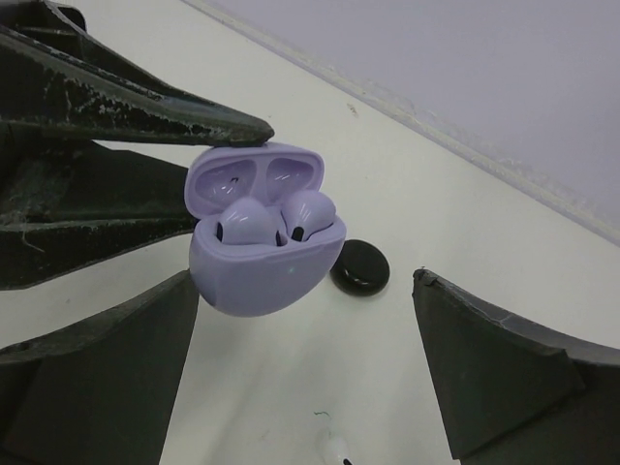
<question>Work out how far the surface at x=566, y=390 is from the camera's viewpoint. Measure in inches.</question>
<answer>About 2.4 in.</answer>
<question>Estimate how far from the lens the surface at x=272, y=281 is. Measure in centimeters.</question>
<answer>About 10.5 cm.</answer>
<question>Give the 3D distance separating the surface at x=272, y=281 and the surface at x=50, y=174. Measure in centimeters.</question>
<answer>About 7.7 cm.</answer>
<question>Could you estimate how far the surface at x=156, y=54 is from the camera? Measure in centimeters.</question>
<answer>About 44.6 cm.</answer>
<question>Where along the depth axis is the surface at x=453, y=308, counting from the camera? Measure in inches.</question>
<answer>About 4.3 in.</answer>
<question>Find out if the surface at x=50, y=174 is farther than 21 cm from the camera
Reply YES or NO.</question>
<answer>NO.</answer>
